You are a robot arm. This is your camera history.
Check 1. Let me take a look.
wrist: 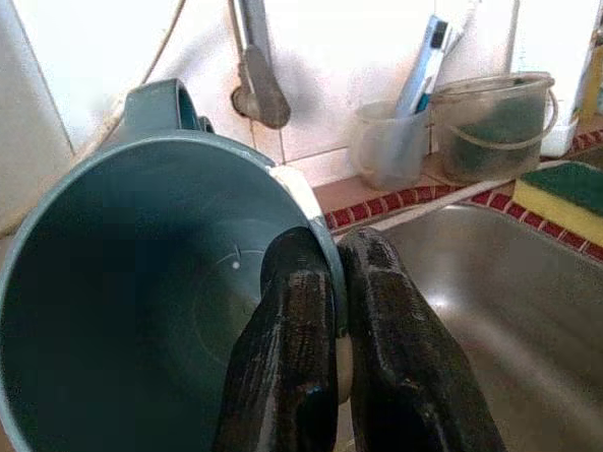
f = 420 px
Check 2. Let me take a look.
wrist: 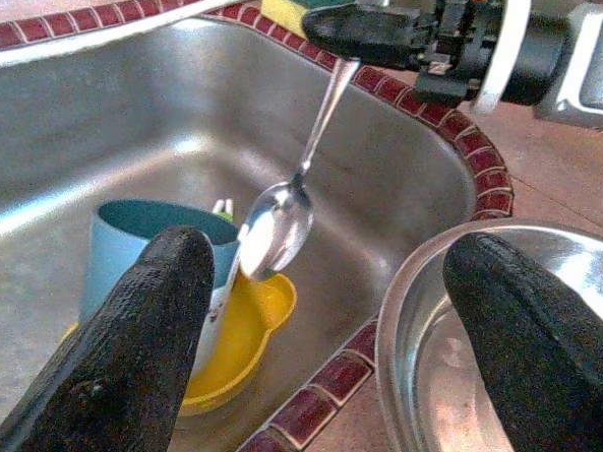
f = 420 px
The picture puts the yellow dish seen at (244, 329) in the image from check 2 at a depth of 0.290 m.
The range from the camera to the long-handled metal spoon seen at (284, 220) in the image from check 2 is 0.258 m.
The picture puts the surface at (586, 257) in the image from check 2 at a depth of 0.168 m.
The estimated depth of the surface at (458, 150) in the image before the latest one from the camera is 0.408 m.
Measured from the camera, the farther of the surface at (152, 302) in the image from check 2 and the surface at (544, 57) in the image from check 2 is the surface at (544, 57) in the image from check 2.
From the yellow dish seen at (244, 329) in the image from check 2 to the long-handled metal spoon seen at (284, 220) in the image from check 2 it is 0.088 m.
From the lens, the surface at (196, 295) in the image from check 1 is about 0.151 m away.
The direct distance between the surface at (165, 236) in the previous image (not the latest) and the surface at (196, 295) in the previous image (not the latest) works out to 0.026 m.
